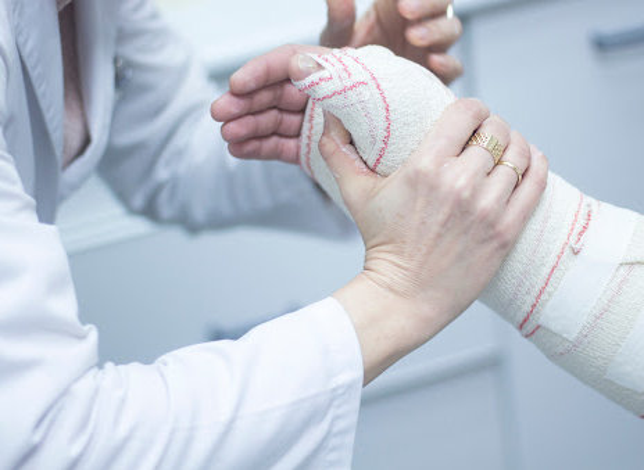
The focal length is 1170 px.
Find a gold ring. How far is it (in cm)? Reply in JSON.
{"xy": [487, 144], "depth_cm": 63.8}
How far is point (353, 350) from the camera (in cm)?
61.9
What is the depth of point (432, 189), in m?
0.619
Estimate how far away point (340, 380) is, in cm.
61.9
